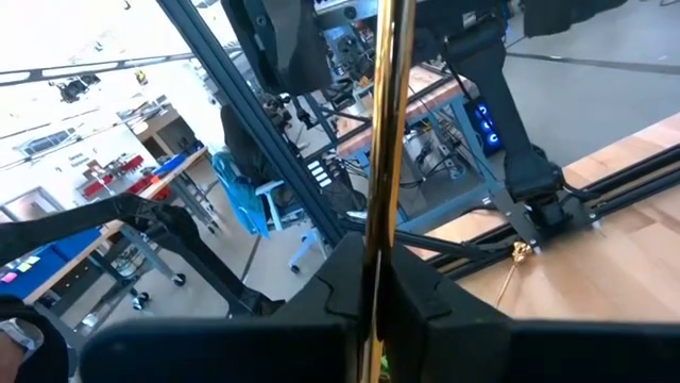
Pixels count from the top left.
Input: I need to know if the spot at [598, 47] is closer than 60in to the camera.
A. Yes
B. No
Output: B
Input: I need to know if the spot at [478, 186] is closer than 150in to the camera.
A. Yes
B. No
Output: A
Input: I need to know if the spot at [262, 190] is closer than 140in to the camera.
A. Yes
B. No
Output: A
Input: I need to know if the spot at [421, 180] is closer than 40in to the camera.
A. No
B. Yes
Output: A
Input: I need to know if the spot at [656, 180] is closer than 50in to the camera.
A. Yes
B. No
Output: A
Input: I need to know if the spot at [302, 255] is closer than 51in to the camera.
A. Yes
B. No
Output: B
